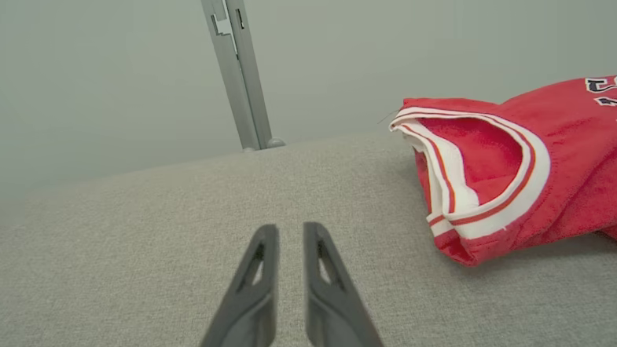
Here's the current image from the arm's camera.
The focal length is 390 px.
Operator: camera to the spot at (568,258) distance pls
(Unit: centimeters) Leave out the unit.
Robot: 25.1
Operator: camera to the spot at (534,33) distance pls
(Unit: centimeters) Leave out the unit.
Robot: 76.2
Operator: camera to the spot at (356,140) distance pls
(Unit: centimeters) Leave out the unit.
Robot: 46.5
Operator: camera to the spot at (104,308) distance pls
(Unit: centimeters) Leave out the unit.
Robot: 25.9
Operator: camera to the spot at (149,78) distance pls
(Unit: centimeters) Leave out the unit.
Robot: 73.0
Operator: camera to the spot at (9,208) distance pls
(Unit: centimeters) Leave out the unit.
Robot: 44.9
